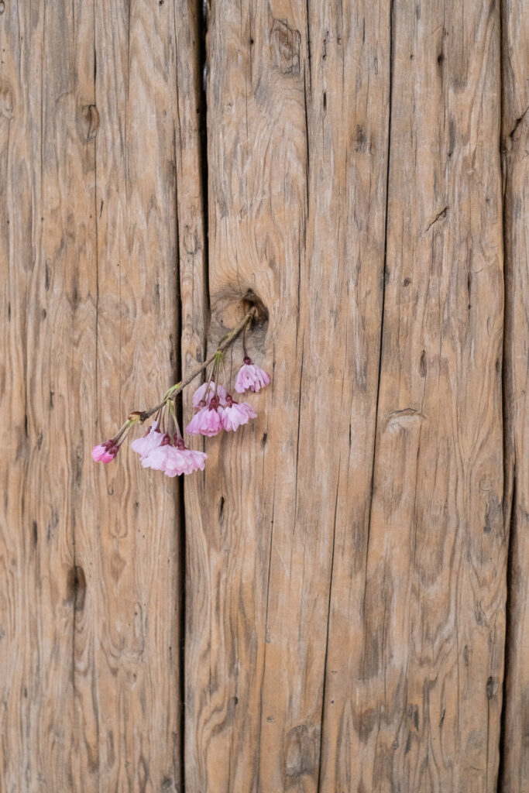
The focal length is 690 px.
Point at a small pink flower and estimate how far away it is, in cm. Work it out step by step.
Pixel: (173, 458)
Opposite edges: (142, 457), (205, 460)
Size in the image = √((205 − 142)² + (460 − 457)²) = 63 px
Real size ≈ 3.6 cm
Distance = focal length × real size / size in the image = 690 × 3.6 / 63 = 39.4 cm
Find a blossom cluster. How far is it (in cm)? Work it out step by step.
Pixel: (201, 422)
Opposite edges: (97, 461), (266, 374)
Size in the image = √((266 − 97)² + (461 − 374)²) = 190 px
Real size ≈ 11.3 cm
Distance = focal length × real size / size in the image = 690 × 11.3 / 190 = 41.0 cm
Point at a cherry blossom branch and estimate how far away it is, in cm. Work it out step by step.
Pixel: (197, 369)
Opposite edges: (135, 422), (256, 312)
Size in the image = √((256 − 135)² + (422 − 312)²) = 164 px
Real size ≈ 10.0 cm
Distance = focal length × real size / size in the image = 690 × 10.0 / 164 = 42.1 cm
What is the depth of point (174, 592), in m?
0.461
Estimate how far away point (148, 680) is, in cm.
46.6
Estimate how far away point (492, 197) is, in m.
0.437
